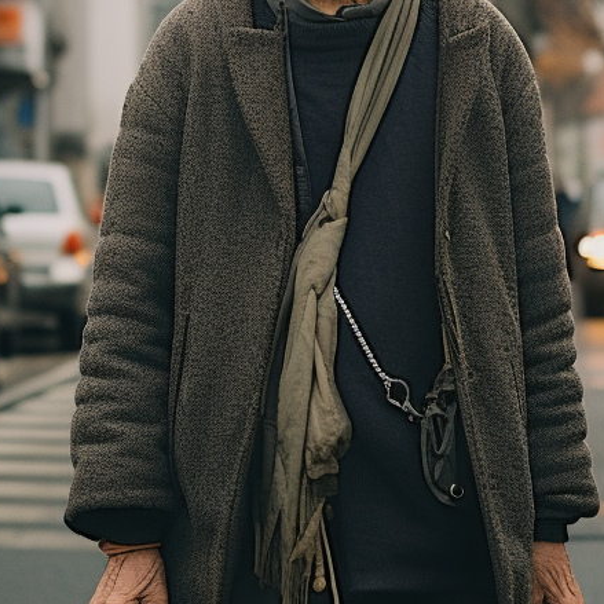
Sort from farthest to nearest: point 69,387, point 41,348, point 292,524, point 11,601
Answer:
point 41,348 > point 69,387 > point 11,601 > point 292,524

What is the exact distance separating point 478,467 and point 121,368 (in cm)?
43

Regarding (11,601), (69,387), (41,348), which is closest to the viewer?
(11,601)

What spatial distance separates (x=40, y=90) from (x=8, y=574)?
162 feet

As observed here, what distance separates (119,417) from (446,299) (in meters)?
0.40

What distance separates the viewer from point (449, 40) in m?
2.78

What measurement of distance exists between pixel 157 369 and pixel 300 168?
287mm

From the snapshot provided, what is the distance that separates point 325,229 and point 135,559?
1.46ft

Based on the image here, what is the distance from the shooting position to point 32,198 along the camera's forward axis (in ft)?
65.0

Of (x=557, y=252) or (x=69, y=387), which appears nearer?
(x=557, y=252)

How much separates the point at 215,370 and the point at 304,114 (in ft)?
1.05

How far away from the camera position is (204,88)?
9.06 feet

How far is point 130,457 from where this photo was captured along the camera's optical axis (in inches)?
106

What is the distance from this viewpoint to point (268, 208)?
2.70 meters

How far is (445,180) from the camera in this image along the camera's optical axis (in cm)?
269

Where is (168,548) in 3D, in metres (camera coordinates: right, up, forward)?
(-0.16, -0.29, 2.78)

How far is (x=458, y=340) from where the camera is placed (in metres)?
2.65

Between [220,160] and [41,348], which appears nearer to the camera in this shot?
[220,160]

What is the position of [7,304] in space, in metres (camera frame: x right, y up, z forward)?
(-1.94, -0.02, 15.61)

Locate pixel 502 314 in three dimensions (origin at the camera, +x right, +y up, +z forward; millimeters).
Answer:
(230, -14, 2697)

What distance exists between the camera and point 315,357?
2.64 meters

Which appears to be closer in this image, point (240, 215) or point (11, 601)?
point (240, 215)

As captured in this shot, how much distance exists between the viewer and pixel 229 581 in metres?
2.68
